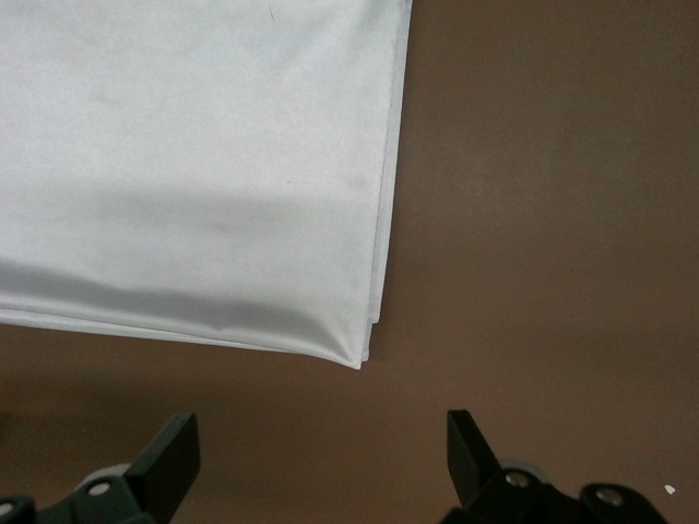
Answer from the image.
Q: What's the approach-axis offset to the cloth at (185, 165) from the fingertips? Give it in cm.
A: I'd say 22.7 cm.
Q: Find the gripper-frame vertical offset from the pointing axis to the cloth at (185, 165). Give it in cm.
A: Move 12.2 cm up.
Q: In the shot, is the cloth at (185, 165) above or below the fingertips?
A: The cloth at (185, 165) appears above the fingertips in the shot.
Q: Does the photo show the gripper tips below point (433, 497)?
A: No.
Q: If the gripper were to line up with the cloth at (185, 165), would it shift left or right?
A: Easy: left.
